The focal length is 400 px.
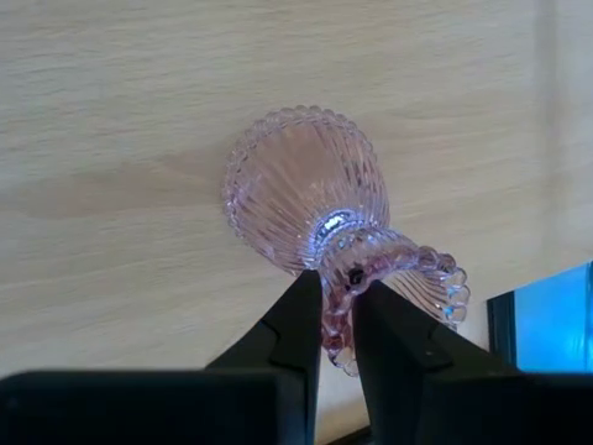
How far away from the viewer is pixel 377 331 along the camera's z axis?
3.14 inches

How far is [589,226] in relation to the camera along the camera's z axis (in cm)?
24.7

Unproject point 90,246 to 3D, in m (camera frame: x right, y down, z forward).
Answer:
(-0.083, 0.010, 0.163)

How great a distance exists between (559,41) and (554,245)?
0.381 ft

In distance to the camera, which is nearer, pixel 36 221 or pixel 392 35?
pixel 36 221

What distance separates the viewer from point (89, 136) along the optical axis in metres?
0.154

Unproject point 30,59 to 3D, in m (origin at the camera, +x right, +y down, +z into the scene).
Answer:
(-0.094, -0.058, 0.142)

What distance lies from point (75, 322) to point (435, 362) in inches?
6.22

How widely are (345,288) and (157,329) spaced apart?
119mm

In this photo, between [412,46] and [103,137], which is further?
[412,46]

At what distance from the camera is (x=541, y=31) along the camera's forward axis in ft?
0.667

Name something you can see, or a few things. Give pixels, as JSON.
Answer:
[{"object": "pale pink candle stick holder", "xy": [304, 186]}]

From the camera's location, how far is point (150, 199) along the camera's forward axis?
0.166 m

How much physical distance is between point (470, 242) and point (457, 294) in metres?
0.141

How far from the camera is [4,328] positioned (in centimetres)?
16.1

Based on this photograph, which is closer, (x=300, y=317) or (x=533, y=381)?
(x=533, y=381)

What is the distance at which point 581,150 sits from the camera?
0.230 meters

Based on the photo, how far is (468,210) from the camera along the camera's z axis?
0.710 ft
